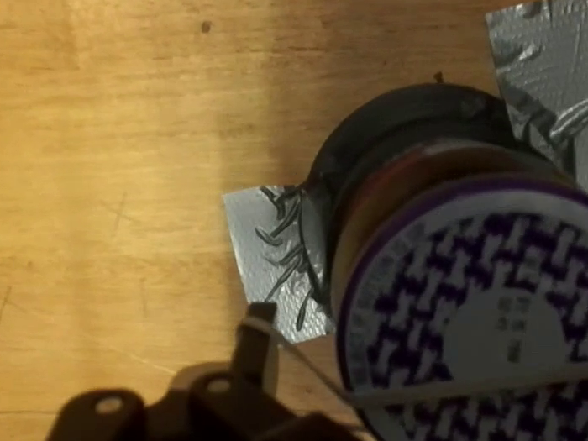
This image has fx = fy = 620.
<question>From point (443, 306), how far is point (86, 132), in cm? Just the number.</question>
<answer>17.8</answer>
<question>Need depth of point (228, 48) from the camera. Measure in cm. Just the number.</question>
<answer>24.0</answer>
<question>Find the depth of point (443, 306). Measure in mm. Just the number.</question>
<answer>128</answer>
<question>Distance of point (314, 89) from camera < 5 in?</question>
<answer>No</answer>
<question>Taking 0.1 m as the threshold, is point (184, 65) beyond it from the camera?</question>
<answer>Yes</answer>
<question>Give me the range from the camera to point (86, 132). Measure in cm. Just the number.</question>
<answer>25.3</answer>
